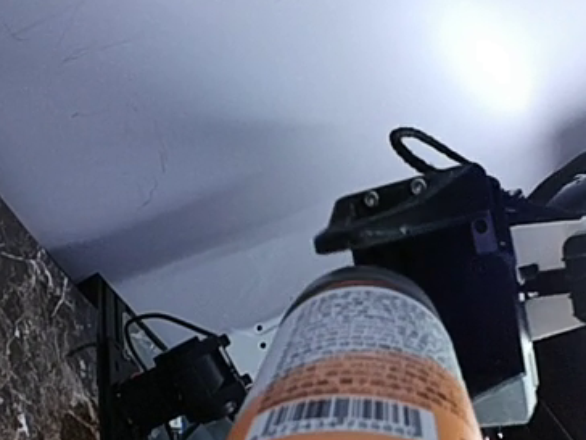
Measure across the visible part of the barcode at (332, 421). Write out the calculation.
Real span ~ 2.8 cm
Edge pixels: (251, 423), (435, 420)
Apparent span = sqrt((435 - 251)**2 + (423 - 420)**2) = 184 px
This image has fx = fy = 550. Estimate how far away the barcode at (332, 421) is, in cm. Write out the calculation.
Distance from the camera = focal length * real span / apparent span = 550 * 2.8 / 184 = 8.4 cm
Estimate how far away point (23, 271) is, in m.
0.514
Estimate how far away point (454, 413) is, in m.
0.085
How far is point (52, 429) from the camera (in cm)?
42.2
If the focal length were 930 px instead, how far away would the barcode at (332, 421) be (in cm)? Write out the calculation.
Distance from the camera = focal length * real span / apparent span = 930 * 2.8 / 184 = 14.2 cm
